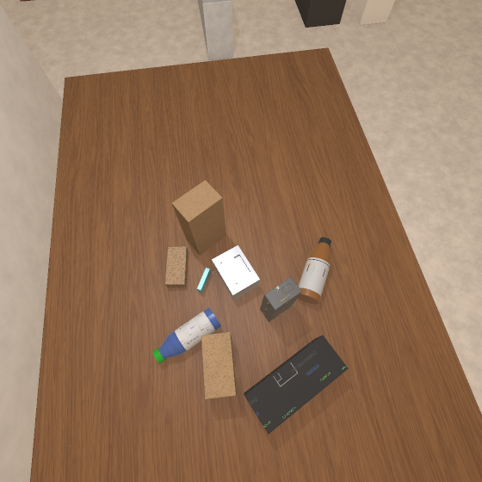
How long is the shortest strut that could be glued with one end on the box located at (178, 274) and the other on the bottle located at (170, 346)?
77 mm
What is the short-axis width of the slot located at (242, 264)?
15 mm
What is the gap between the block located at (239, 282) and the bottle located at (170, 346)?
57 mm
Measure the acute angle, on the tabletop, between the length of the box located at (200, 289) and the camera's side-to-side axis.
70 degrees
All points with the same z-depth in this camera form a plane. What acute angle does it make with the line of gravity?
67 degrees
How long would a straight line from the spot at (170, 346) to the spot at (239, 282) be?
197 mm
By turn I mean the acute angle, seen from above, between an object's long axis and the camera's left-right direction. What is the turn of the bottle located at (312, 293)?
68 degrees
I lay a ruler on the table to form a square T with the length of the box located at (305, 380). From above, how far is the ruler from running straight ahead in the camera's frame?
35 degrees
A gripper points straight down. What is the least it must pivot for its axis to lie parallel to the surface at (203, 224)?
0 degrees
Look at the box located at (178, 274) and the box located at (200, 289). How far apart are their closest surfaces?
31 mm
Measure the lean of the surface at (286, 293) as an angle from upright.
90 degrees
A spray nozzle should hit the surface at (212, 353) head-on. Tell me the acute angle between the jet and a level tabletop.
90 degrees
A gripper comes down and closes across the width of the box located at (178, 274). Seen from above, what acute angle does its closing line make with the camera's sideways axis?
1 degree
